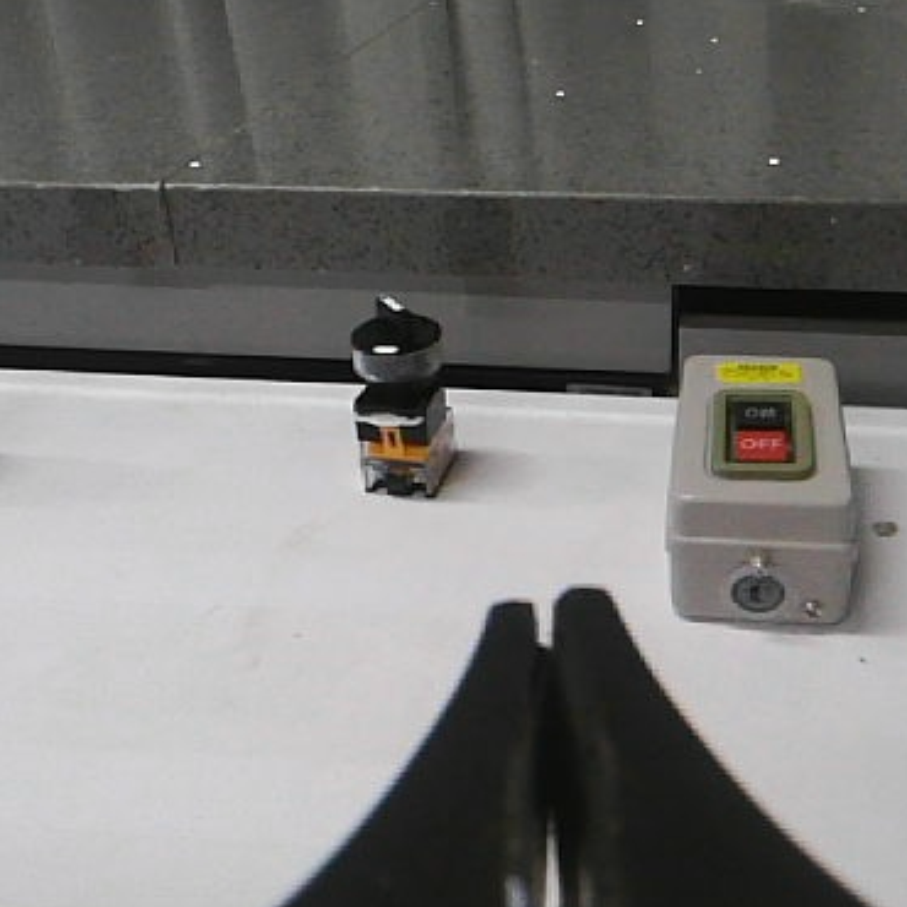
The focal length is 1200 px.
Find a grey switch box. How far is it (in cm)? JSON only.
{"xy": [761, 516], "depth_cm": 37.3}
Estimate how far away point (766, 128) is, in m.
0.57
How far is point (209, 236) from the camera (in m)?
0.53
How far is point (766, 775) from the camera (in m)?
0.34
